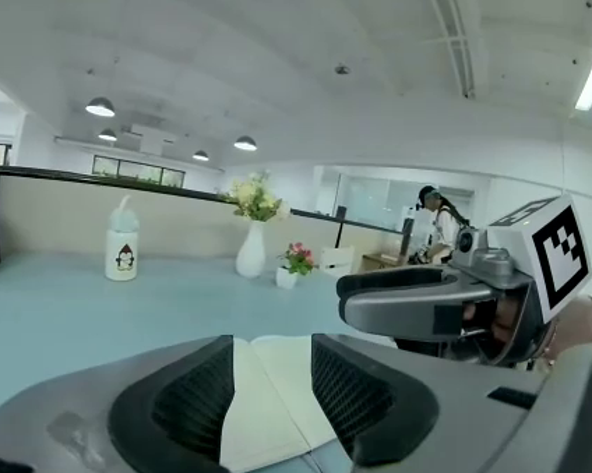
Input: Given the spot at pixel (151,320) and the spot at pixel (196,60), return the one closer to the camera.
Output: The spot at pixel (151,320).
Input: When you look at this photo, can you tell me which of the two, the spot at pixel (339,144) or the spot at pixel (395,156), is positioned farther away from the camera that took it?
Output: The spot at pixel (339,144).
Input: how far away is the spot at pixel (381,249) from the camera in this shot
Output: 2.28m.
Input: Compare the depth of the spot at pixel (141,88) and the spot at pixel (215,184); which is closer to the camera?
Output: The spot at pixel (141,88).
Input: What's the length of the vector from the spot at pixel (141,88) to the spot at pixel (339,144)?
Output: 4.55m.
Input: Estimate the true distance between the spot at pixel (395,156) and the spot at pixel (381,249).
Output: 2.05m.
